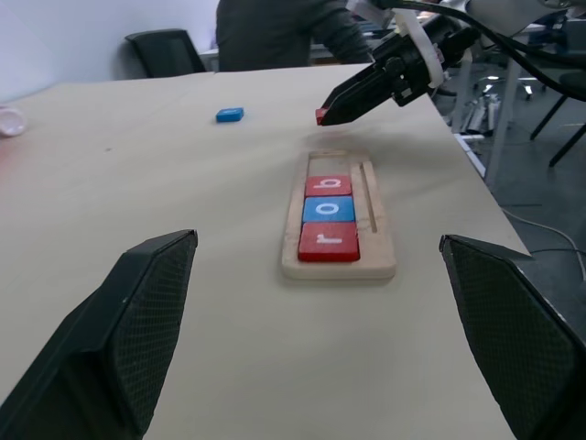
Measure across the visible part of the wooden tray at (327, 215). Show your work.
True size ≈ 6.1 cm
Opposite edges: (287, 215), (385, 215)
Size in the image = 385 - 287 = 98 px
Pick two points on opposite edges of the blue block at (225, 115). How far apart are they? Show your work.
True size ≈ 3.6 cm
Opposite edges: (215, 116), (244, 114)
Size in the image = sqrt((244 - 215)^2 + (116 - 114)^2) = 29 px
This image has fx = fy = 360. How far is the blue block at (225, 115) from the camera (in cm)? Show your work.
Distance = focal length * true size / size in the image = 360 * 3.6 / 29 = 44.7 cm
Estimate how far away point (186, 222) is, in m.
0.247
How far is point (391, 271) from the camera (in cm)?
18.2
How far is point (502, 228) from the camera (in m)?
0.213
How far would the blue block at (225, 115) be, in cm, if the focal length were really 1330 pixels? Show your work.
Distance = focal length * true size / size in the image = 1330 * 3.6 / 29 = 165.1 cm
